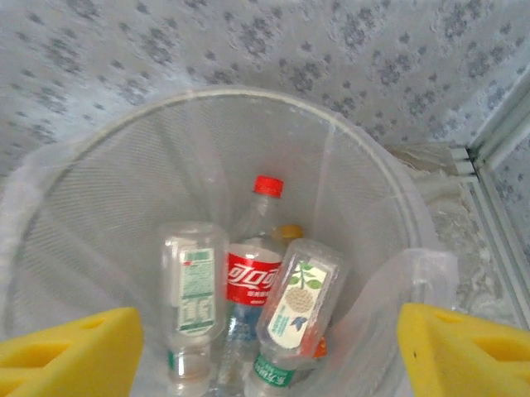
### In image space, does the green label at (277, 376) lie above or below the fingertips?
The green label at (277, 376) appears below the fingertips in the picture.

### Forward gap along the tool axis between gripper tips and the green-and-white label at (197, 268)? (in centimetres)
Something like 15.4 cm.

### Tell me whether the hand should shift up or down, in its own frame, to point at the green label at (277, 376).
You'd move down.

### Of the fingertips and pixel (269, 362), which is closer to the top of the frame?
The fingertips are nearer the top of the frame than pixel (269, 362).

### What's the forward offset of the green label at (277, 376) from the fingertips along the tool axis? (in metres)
Approximately 0.129 m.

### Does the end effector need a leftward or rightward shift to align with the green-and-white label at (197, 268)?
That's left.

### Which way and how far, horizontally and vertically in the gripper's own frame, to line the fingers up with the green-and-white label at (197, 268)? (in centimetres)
Go 5.9 cm left and 9.9 cm down.

